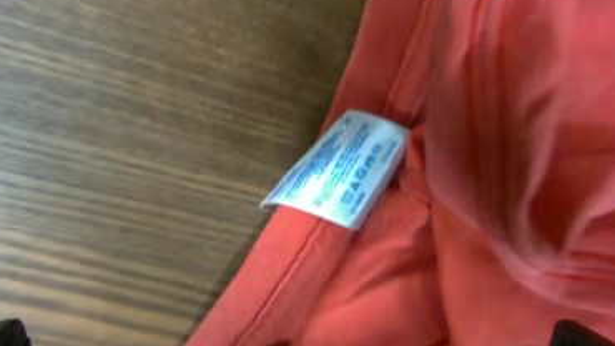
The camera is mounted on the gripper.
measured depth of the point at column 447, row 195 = 13.7 centimetres
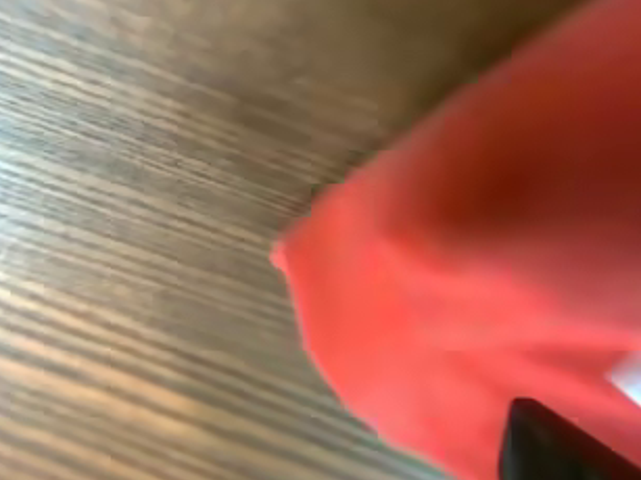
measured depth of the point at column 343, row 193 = 14.3 centimetres
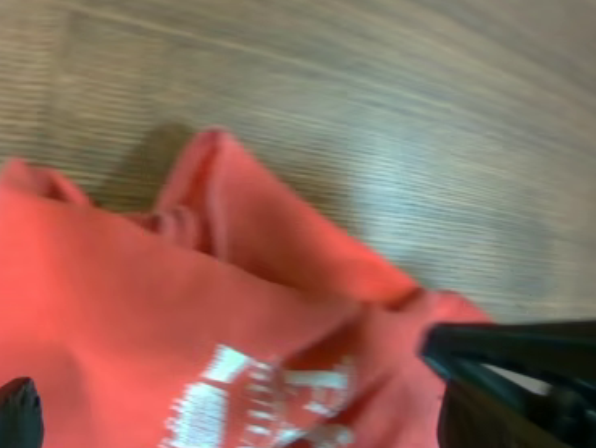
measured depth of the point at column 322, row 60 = 22.7 centimetres
